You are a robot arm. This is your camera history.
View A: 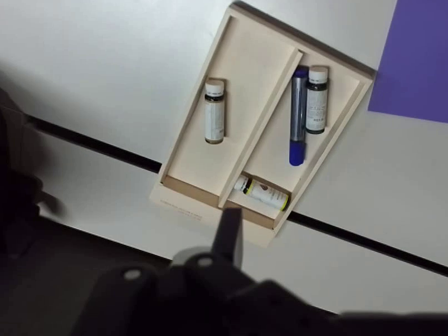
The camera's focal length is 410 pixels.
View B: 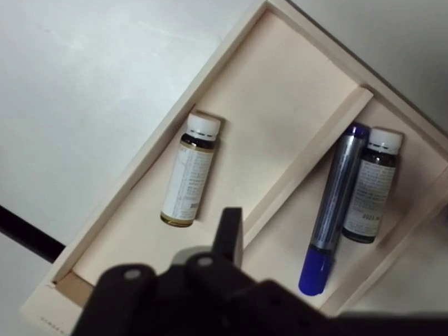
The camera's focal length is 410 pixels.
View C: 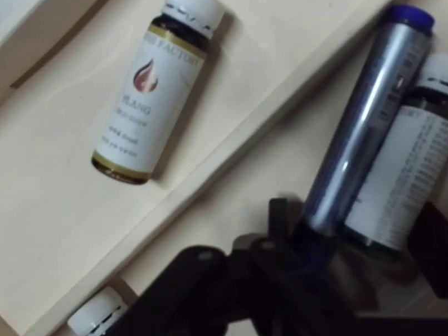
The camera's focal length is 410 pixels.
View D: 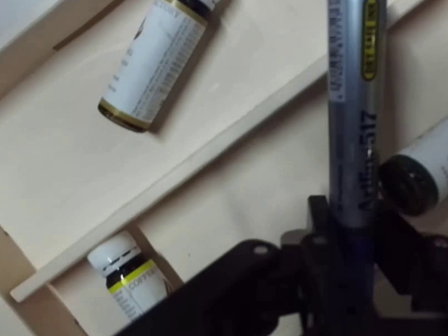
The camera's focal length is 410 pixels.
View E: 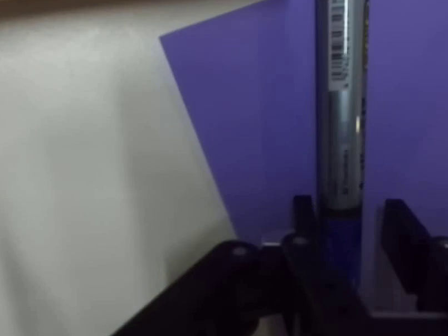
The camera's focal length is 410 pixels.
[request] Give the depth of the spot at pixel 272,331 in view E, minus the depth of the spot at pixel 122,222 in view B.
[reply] -13.8 centimetres.
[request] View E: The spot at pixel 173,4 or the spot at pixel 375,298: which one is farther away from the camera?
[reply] The spot at pixel 375,298.
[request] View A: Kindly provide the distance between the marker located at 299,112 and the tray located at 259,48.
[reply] Around 8.8 centimetres.
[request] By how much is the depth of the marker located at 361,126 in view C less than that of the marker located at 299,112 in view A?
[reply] 34.2 centimetres.
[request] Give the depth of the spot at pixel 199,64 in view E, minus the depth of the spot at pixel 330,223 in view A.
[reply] -43.4 centimetres.
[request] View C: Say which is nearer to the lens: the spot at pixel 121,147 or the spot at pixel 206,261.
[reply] The spot at pixel 206,261.
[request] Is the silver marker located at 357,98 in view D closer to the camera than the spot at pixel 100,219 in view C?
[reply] Yes.
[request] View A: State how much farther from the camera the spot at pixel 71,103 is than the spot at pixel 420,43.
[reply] Around 11.8 centimetres.
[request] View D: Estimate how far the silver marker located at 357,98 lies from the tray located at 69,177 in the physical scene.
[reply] Around 15.3 centimetres.
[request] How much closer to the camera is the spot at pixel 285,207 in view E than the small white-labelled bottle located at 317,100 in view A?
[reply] 30.4 centimetres.
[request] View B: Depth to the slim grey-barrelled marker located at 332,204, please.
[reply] Around 27.6 centimetres.
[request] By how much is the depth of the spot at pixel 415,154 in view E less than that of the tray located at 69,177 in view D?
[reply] 4.4 centimetres.
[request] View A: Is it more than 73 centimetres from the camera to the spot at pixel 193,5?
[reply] No.
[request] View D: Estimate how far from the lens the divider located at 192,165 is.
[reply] Around 19.7 centimetres.
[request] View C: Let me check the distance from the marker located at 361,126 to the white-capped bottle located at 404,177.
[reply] Around 2.4 centimetres.
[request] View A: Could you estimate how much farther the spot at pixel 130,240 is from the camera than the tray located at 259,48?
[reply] Around 19.4 centimetres.
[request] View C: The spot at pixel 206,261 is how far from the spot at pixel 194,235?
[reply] Around 7.1 centimetres.
